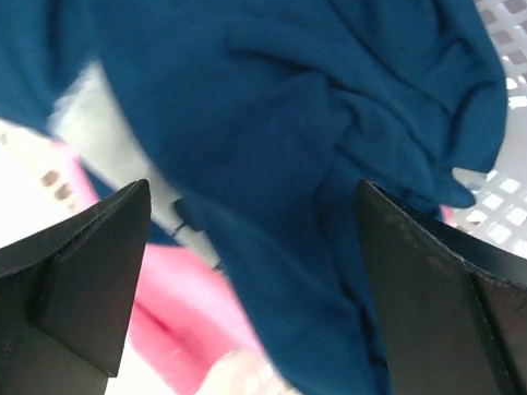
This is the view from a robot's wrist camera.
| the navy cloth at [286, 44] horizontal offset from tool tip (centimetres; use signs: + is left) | -1.2 |
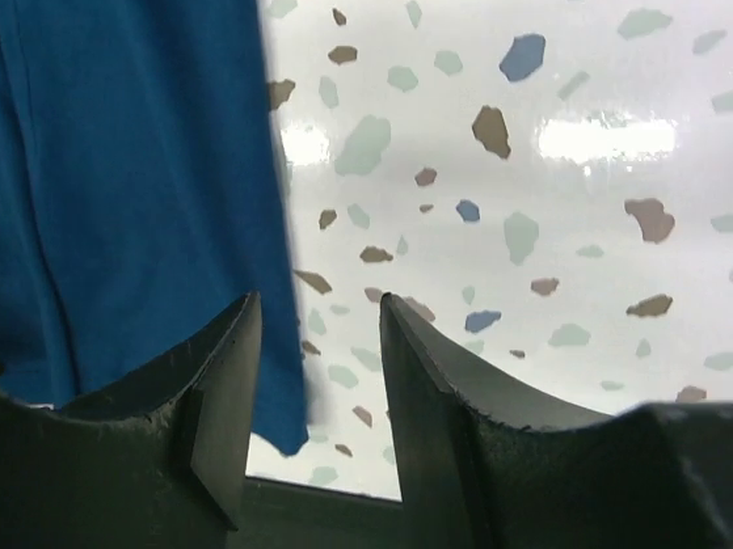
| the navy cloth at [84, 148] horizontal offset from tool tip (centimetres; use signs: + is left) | 10.4 |
